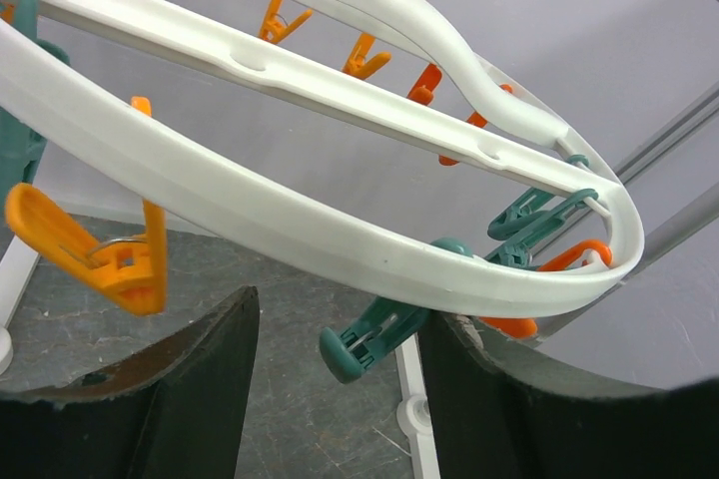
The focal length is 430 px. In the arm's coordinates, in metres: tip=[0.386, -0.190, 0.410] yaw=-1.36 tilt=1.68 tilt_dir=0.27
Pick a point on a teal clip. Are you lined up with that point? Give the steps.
Teal clip: pixel (392, 319)
Where the gripper would land if lowered vertically: below the image
Gap right in the image ≈ 0.008 m
Gap up in the image ≈ -0.021 m, ignoring height (the point only appears above the landing spot because of the viewpoint)
Image right, in the arm's axes = (cos(yaw), sin(yaw)) = (cos(-1.36), sin(-1.36)) = (0.209, -0.978)
Image up, in the arm's axes = (-sin(yaw), cos(yaw)) = (0.978, 0.209)
Move = gap right × image right + gap up × image up = 0.008 × (0.209, -0.978) + (-0.021) × (0.978, 0.209) = (-0.019, -0.012) m
Goal = tip + move = (0.386, -0.190) + (-0.019, -0.012) = (0.367, -0.202) m
Length of the move = √((-0.019)² + (-0.012)²) = 0.022 m
Lined up (within 0.02 m)? 0.022 ≥ 0.02, so no
